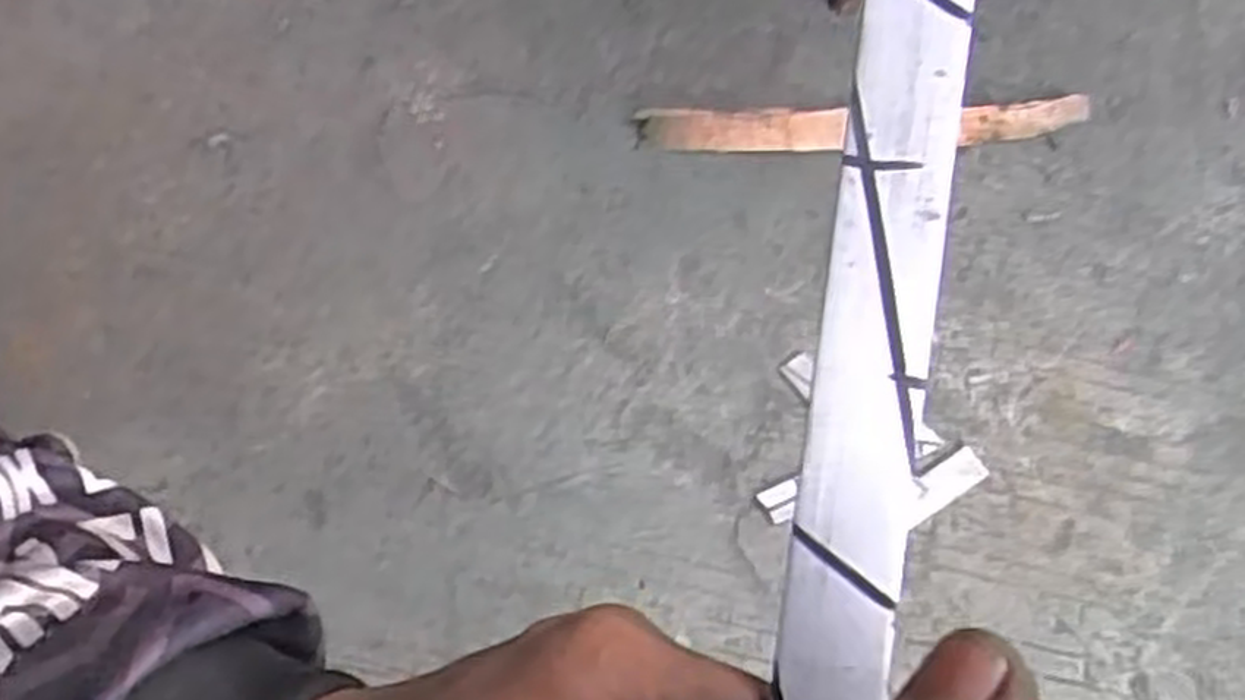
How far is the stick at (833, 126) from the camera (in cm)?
86.7
